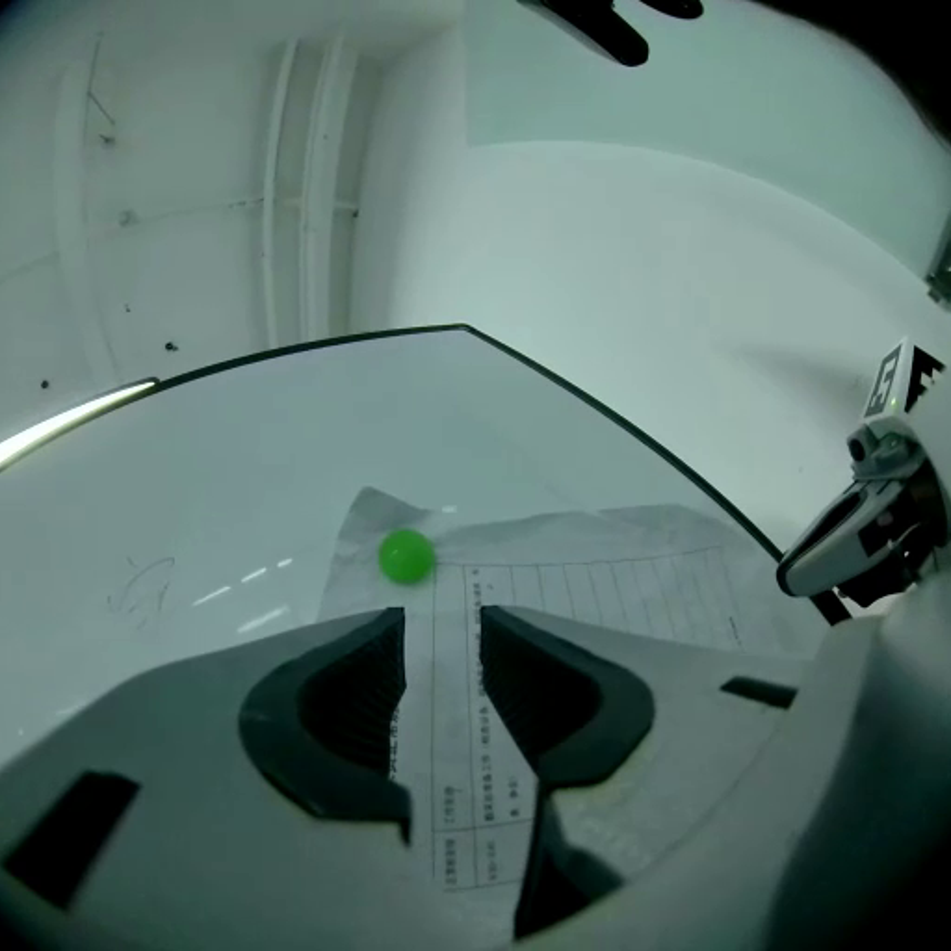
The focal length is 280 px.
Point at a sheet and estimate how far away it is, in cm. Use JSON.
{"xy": [628, 578], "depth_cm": 15.1}
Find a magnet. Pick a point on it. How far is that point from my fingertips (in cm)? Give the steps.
Where the fingertips would meet: pixel (463, 603), depth ≈ 11.0 cm
Magnet: pixel (407, 556), depth ≈ 14.5 cm
Ahead = object depth - fingertip depth = 14.5 - 11.0 = 3.5 cm
Right of the fingertips ≈ -2.7 cm
Down from the fingertips ≈ -1.0 cm
Total distance = sqrt(ahead^2 + right^2 + down^2) = sqrt(3.5^2 + (-2.7)^2 + (-1.0)^2) = 4.5 cm
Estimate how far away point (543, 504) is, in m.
0.192
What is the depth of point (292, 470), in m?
0.182
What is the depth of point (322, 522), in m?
0.157
